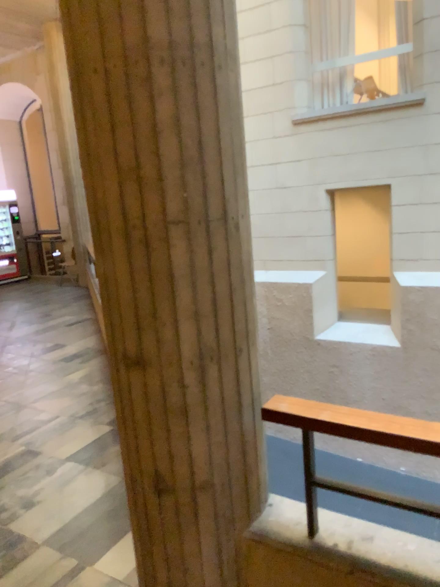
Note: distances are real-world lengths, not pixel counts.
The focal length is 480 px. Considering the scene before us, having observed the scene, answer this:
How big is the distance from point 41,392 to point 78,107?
338cm

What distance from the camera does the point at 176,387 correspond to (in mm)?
1495

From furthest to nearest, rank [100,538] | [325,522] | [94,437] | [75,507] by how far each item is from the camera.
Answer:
[94,437]
[75,507]
[100,538]
[325,522]

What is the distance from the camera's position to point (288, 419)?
151 centimetres

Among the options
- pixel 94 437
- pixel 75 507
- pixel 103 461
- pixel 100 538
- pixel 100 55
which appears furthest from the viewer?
pixel 94 437

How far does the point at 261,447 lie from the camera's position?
1721 millimetres

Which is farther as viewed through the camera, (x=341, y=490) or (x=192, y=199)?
(x=341, y=490)

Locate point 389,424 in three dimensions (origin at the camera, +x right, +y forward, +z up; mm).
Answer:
(492, 1383, -395)

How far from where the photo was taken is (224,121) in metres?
1.43

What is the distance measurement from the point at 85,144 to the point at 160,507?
120cm

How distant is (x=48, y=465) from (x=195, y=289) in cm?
218

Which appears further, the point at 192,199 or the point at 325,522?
the point at 325,522

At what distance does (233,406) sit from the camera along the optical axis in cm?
157

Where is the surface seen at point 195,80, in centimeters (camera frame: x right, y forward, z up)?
(-7, 136, 58)

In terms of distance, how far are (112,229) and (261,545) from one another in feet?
3.82

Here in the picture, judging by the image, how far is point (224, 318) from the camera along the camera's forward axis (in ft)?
4.96

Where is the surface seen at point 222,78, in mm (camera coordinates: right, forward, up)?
(10, 1411, 614)

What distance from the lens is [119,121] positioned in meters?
1.36

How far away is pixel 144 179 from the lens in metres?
1.37

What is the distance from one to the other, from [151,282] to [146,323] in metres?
0.13

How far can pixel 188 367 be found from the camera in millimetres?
1484

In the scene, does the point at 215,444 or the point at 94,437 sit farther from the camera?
the point at 94,437

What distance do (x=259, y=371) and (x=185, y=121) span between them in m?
0.87
